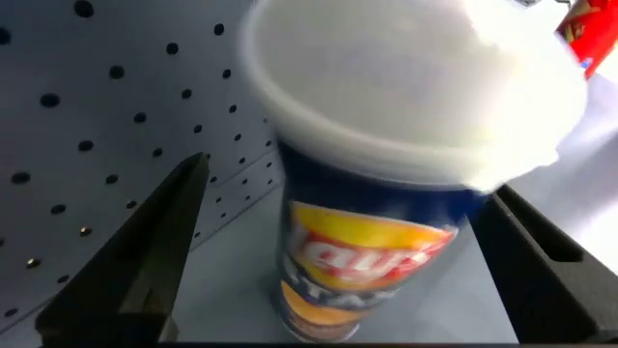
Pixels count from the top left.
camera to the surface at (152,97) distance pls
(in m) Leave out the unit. 0.16
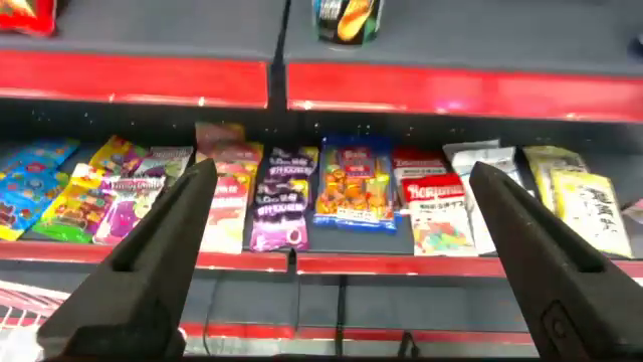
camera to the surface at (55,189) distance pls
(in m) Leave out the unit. 0.70
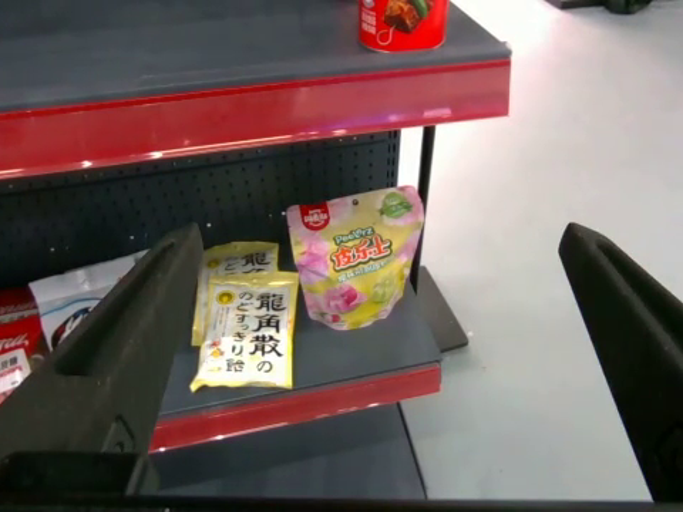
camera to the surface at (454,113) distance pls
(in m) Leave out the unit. 0.34
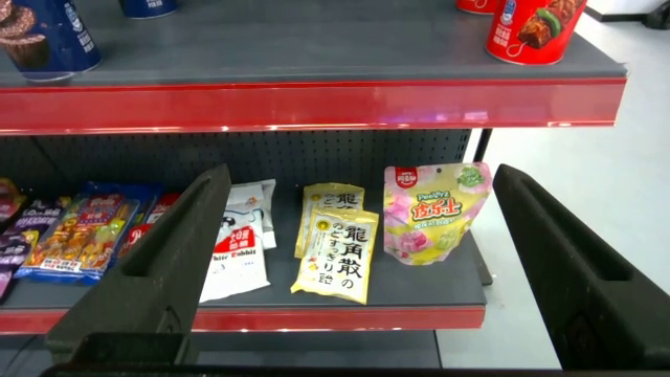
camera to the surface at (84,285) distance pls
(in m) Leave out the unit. 0.62
